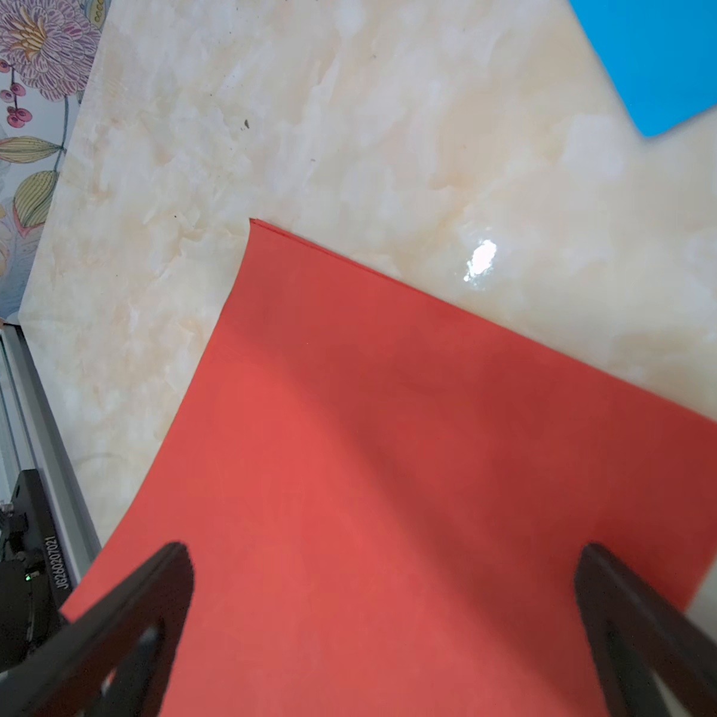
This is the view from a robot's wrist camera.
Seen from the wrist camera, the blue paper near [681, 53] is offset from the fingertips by 7.1 cm to the right.
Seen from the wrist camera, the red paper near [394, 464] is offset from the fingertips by 0.2 cm to the right.
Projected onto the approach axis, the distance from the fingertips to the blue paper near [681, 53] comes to 5.5 cm.
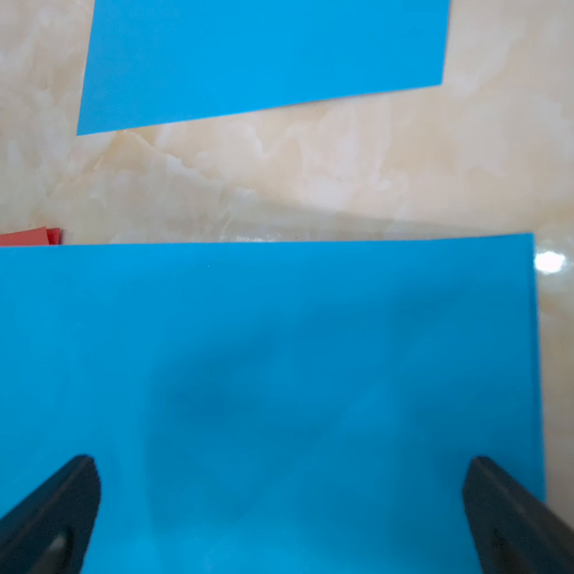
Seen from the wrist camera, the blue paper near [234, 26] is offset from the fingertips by 2.1 cm to the left.
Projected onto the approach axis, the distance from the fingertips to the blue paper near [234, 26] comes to 12.0 cm.
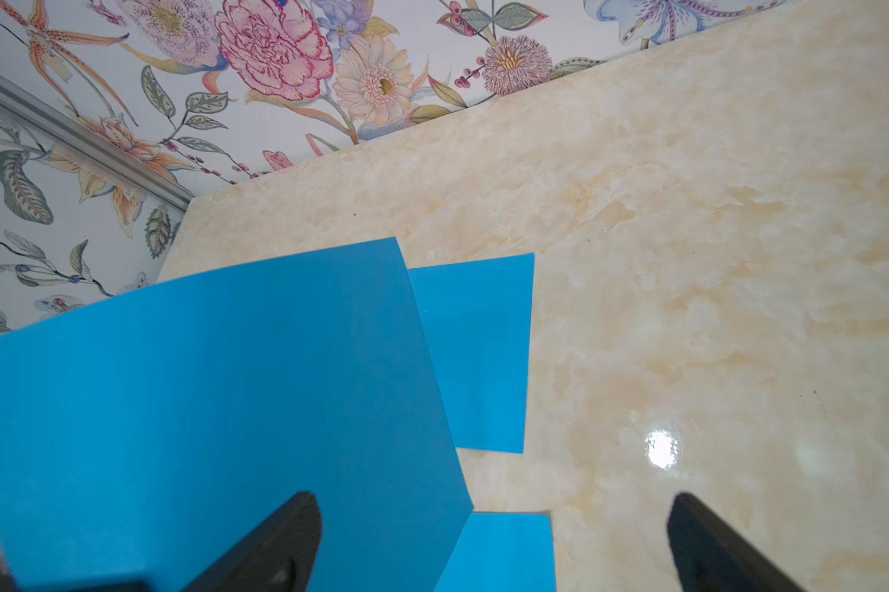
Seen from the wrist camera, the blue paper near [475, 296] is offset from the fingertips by 2.6 cm to the left.
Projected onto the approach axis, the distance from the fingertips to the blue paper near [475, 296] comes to 31.0 cm.
